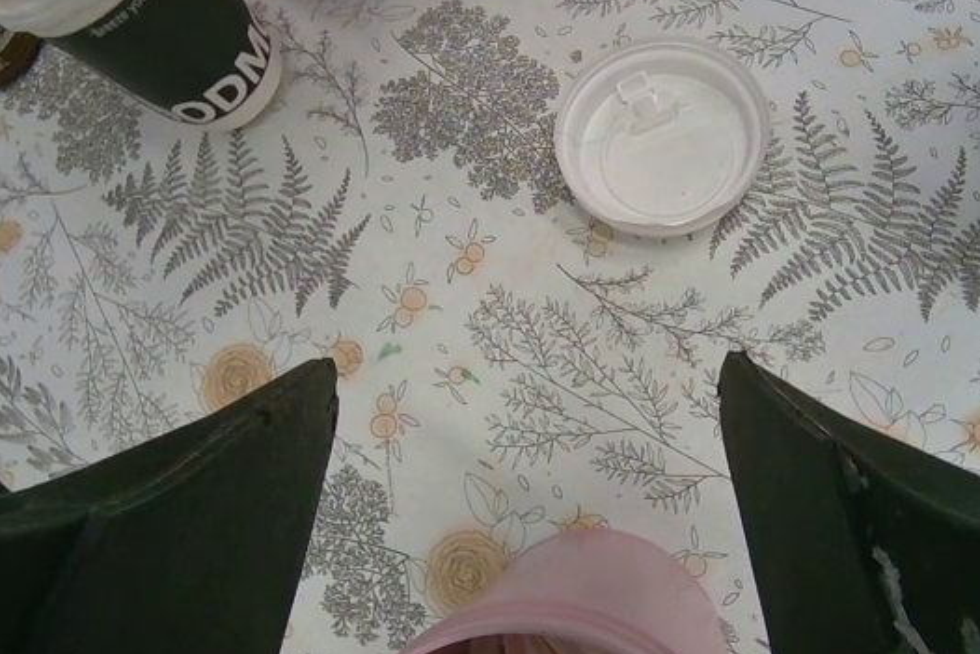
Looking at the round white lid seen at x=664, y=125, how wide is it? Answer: 9.3 cm
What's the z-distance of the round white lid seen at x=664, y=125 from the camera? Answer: 33.1 cm
